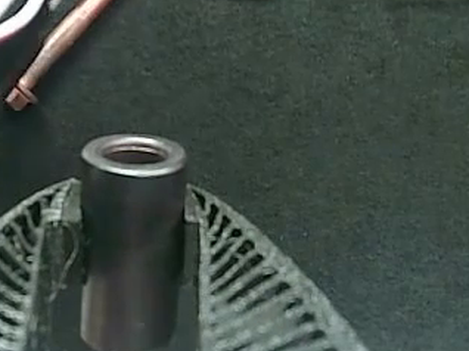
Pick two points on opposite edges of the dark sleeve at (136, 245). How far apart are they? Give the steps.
Physical span ≈ 1.8 cm
Endpoints: (86, 245), (185, 245)
Span in the image = 185 - 86 = 99 px
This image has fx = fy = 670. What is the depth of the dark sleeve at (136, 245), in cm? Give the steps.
Distance = focal length * physical span / span in the image = 670 * 1.8 / 99 = 12.2 cm
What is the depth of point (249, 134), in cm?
26.2
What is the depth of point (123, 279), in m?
0.120
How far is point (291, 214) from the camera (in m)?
0.253
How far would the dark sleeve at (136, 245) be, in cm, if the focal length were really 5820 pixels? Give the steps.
Distance = focal length * physical span / span in the image = 5820 * 1.8 / 99 = 105.8 cm
